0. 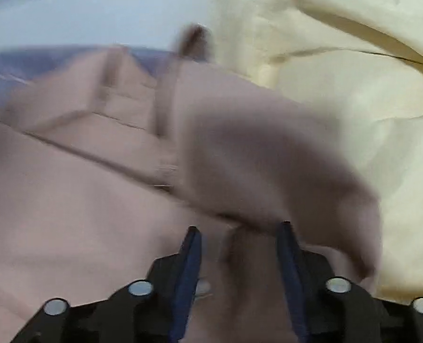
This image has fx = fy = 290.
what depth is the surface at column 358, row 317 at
2.3 in

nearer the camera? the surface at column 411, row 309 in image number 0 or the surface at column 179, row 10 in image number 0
The surface at column 411, row 309 in image number 0

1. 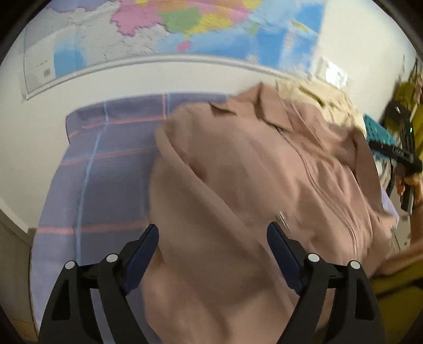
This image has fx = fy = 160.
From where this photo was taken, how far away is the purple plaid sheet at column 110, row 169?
8.1 in

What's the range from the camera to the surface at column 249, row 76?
14.7 in

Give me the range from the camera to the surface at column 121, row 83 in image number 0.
11.7 in

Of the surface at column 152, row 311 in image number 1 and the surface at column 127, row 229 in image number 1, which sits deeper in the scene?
The surface at column 127, row 229 in image number 1

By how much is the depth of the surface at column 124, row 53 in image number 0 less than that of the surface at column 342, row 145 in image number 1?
1.9 in

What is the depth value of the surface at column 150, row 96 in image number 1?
13.3 in

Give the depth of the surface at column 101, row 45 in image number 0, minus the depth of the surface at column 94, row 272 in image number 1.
9.2 in

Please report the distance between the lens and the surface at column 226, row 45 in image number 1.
11.7 in

